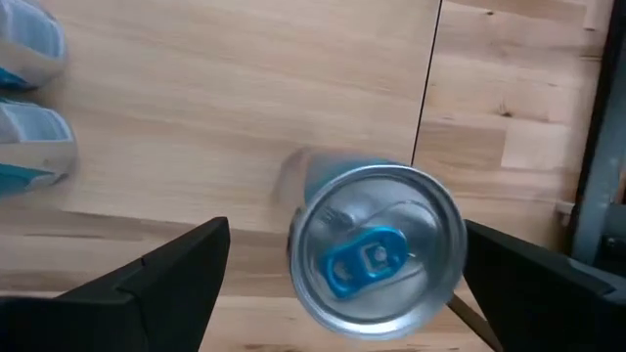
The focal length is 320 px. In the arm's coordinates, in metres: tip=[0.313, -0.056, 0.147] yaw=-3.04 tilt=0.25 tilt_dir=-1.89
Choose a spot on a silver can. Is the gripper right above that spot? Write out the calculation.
Silver can: at (377, 247)
Going straight down, the gripper lands at: (350, 229)
Gap right in the picture ≈ 0.004 m
Gap up in the picture ≈ 0.001 m
Picture right, in the arm's axes = (cos(yaw), sin(yaw)) = (cos(-3.04), sin(-3.04)) = (-0.995, -0.101)
Picture up, in the arm's axes = (-sin(yaw), cos(yaw)) = (0.101, -0.995)
Move = gap right × picture right + gap up × picture up = 0.004 × (-0.995, -0.101) + 0.001 × (0.101, -0.995) = (-0.004, -0.001) m
Target = tip + move = (0.313, -0.056) + (-0.004, -0.001) = (0.309, -0.057) m
Distance to move = √((-0.004)² + (-0.001)²) = 0.004 m
Lined up (within 0.02 m)? 0.004 < 0.02, so yes
